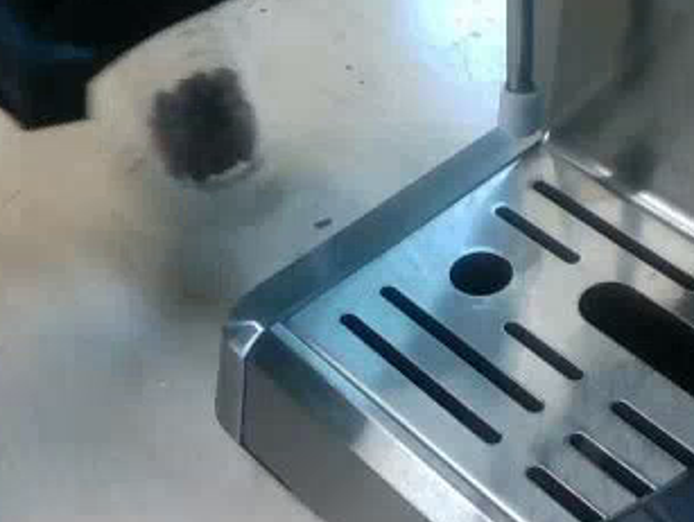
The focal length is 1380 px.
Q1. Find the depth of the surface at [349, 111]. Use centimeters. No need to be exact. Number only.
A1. 57

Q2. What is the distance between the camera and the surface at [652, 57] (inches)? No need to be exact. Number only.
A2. 15

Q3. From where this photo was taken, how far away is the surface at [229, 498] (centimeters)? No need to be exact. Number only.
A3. 44

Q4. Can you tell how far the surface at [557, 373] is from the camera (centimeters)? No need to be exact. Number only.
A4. 38

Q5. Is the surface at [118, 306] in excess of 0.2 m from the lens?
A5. yep

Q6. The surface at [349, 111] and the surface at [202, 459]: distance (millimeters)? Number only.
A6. 179

